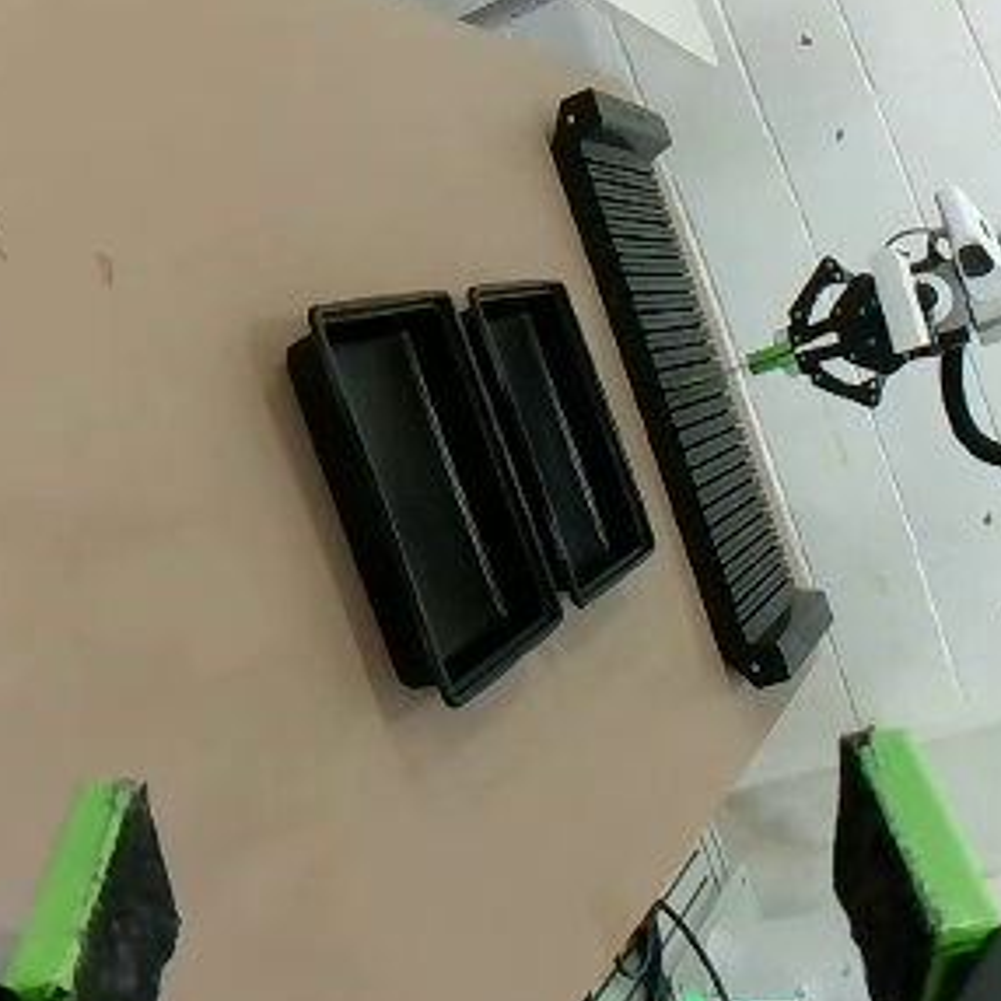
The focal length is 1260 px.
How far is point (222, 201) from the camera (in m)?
0.562
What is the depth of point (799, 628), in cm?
101.3
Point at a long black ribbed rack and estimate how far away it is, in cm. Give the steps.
Position in the image: (768, 621)
Edges: (593, 94), (790, 677)
Apparent size = √((790 − 593)² + (677 − 94)²) = 615 px
True size ≈ 48.1 cm
Distance from the camera = focal length × true size ÷ apparent size = 1260 × 48.1 ÷ 615 = 98.5 cm
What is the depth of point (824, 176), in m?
2.069
